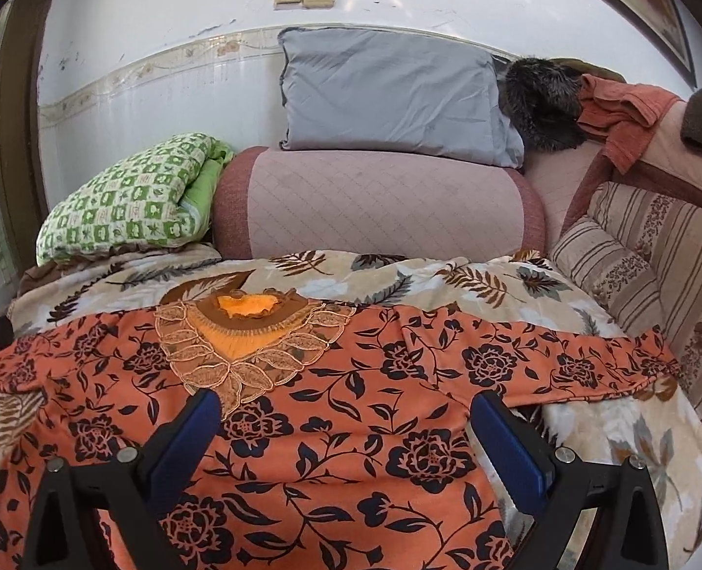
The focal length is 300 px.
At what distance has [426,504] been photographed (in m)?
0.17

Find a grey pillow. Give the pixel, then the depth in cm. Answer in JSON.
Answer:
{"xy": [397, 99], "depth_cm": 62.6}

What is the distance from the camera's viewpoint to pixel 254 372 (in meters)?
0.31

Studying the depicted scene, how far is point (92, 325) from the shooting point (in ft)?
1.06

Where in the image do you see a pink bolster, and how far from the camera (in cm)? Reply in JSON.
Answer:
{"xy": [377, 202], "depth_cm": 60.2}

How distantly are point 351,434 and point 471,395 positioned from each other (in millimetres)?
131

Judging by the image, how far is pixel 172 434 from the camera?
7.3 cm

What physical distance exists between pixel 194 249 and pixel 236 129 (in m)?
0.43

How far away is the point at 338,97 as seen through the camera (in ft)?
2.04

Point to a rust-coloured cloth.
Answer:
[627, 114]

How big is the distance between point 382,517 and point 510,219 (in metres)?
0.67

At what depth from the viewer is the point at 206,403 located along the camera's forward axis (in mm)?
95

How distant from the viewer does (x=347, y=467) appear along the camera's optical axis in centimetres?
21.7

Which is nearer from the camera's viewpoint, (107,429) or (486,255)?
(107,429)

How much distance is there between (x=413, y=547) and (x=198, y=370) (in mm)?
282

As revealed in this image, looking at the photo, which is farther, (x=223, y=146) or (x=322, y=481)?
(x=223, y=146)

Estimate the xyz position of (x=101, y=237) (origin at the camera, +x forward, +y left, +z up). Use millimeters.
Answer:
(464, 519, 108)

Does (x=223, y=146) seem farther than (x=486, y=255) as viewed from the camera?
Yes

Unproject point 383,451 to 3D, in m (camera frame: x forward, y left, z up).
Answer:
(0.231, -0.029, -0.144)

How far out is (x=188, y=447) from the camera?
7.6cm
